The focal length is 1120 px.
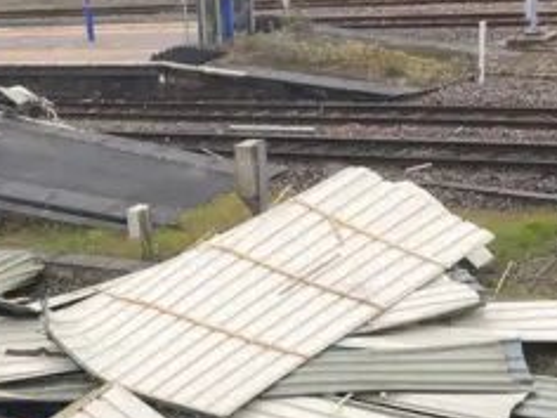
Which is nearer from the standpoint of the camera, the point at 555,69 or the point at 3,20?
the point at 555,69

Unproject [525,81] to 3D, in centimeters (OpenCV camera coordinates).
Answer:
(401, -210, 1930)

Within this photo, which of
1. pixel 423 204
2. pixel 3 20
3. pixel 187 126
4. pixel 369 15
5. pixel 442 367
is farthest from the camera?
pixel 3 20

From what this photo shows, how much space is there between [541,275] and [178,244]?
13.0ft

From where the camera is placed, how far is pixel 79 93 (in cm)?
2164

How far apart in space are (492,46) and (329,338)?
13.9 m

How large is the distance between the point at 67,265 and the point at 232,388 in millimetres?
4188

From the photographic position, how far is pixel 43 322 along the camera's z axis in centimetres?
983

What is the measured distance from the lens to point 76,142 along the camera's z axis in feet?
54.5

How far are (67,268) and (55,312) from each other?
2.29 metres

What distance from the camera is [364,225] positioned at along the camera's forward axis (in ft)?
37.1

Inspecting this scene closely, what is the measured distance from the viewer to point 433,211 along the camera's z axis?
38.1 ft

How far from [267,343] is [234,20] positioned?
1438cm

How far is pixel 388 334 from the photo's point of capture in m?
9.71

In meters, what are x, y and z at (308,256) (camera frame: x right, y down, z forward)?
(0.27, 0.45, 10.80)

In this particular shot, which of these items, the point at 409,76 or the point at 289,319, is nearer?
the point at 289,319

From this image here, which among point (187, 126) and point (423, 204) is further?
point (187, 126)

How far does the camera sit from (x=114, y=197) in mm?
14548

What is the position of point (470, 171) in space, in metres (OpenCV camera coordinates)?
(2.46, -0.49, 15.06)

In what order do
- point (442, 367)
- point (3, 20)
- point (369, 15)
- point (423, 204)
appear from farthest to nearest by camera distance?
point (3, 20) > point (369, 15) > point (423, 204) > point (442, 367)

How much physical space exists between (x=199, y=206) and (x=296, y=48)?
7781mm

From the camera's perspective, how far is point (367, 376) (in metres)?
9.12

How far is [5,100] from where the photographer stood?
20.9 meters
